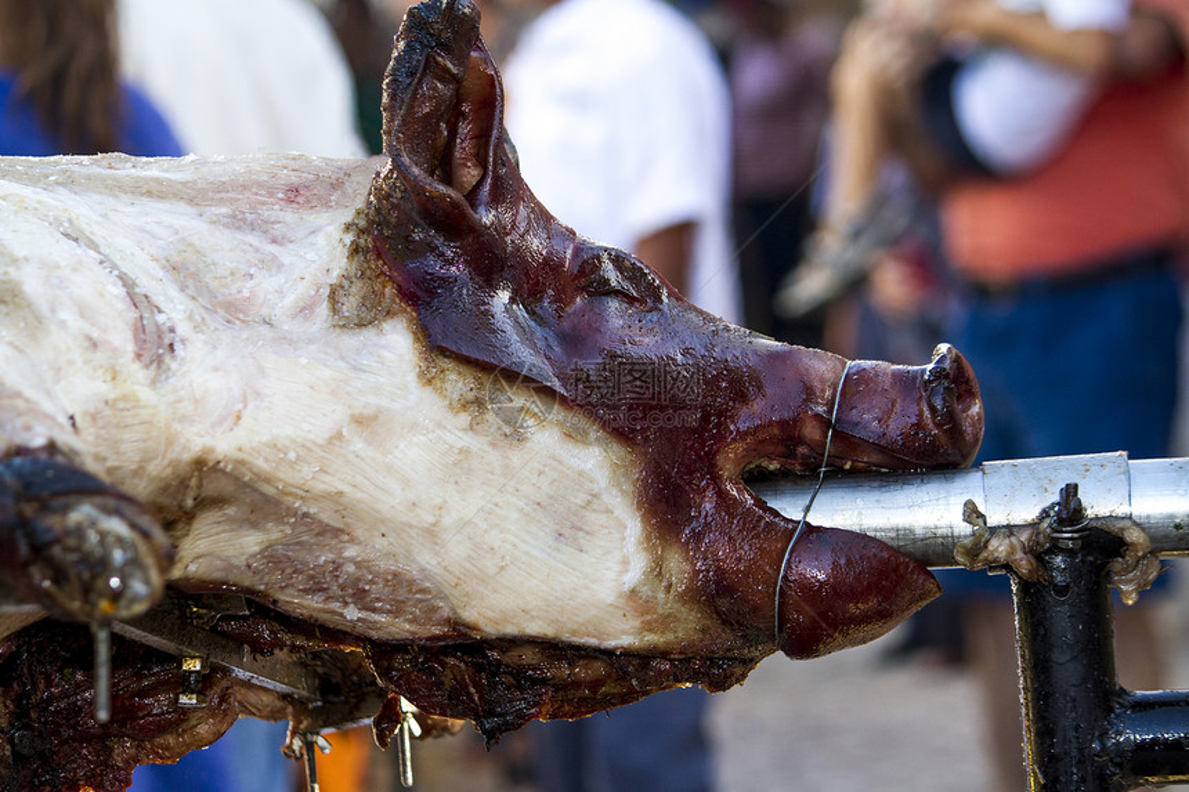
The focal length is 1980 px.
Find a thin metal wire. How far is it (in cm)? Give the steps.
Position in the image: (812, 499)
Edge pixels: (776, 640), (850, 361)
Span in the image = sqrt((850 - 776)**2 + (640 - 361)**2) = 289 px
True span ~ 15.0 cm
Depth = focal length * true span / span in the image = 1980 * 15.0 / 289 = 102.8 cm
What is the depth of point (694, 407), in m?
1.021
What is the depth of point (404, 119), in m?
0.978
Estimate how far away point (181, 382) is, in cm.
95.1
